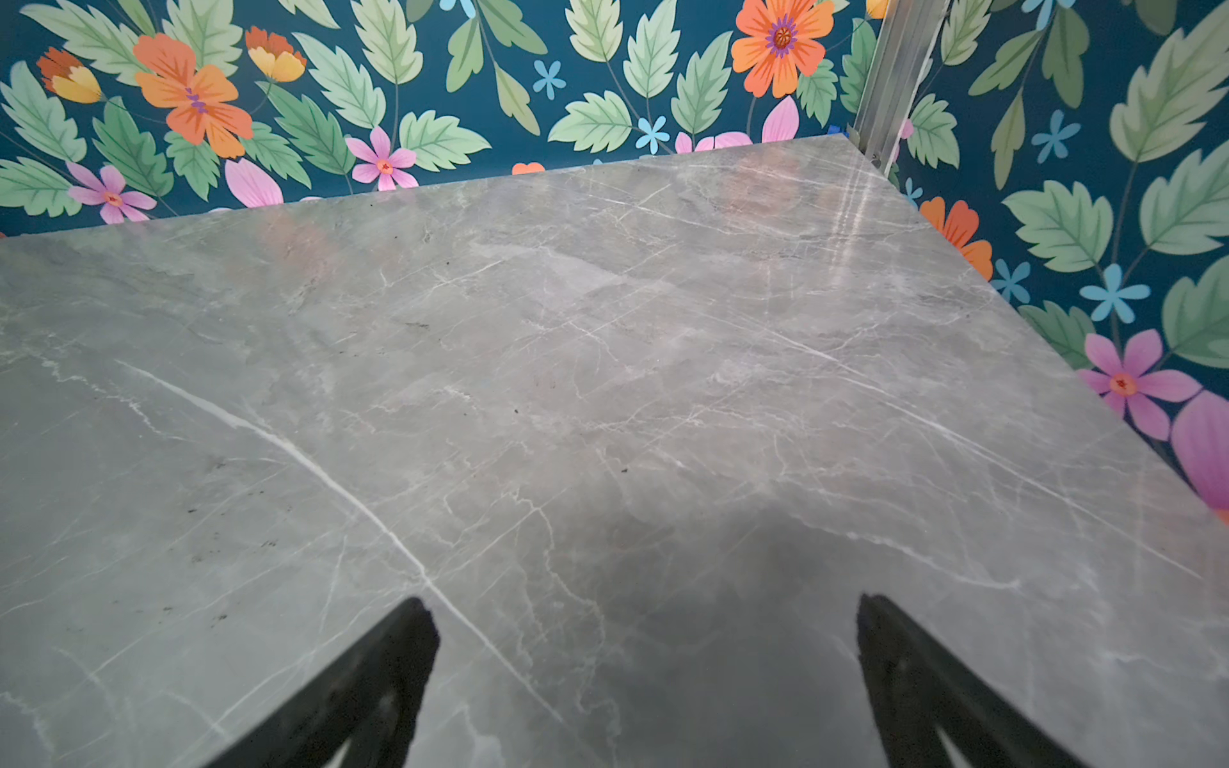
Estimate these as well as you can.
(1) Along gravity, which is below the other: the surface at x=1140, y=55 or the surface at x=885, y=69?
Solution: It's the surface at x=885, y=69.
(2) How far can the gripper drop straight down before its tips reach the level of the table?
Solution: I'd estimate 7.7 centimetres.
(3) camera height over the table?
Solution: The camera is at 18.1 centimetres.
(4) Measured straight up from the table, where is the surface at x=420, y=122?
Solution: It's 3.7 centimetres up.
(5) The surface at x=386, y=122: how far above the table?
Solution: It's 4.0 centimetres up.
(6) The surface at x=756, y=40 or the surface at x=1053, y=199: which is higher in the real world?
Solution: The surface at x=756, y=40 is higher.
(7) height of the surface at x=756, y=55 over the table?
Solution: Its height is 5.9 centimetres.
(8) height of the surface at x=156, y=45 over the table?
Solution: Its height is 10.3 centimetres.
